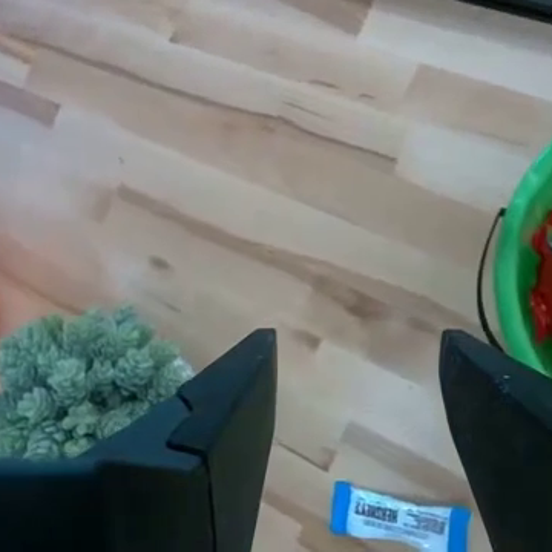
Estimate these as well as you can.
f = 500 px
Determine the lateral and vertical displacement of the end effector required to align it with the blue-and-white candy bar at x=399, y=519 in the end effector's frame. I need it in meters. right 0.041 m and down 0.216 m
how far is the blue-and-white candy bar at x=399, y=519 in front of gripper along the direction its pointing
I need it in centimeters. ~15.8 cm
